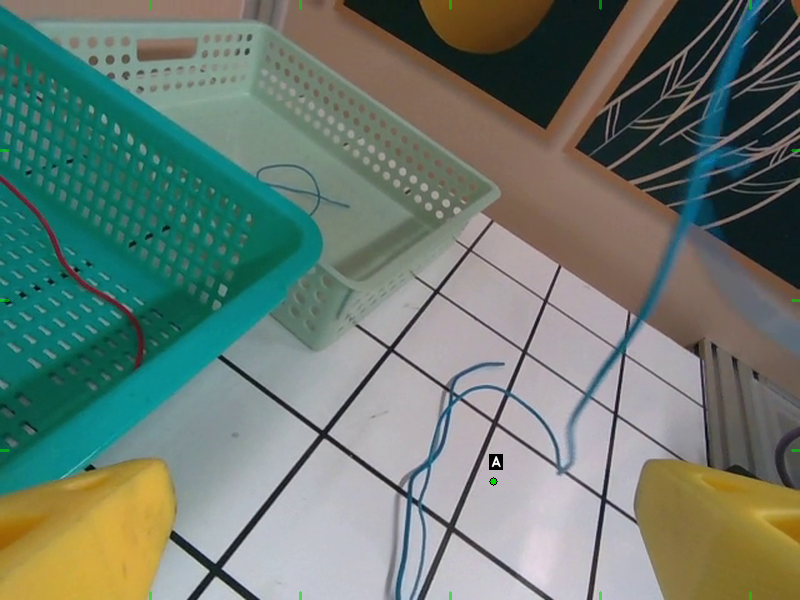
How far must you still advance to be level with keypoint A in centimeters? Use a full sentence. Counting only the direction the gripper points, keypoint A is ahead of the jaw tips by 18.7 cm.
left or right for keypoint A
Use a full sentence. Compared with the jaws, keypoint A is off to the right.
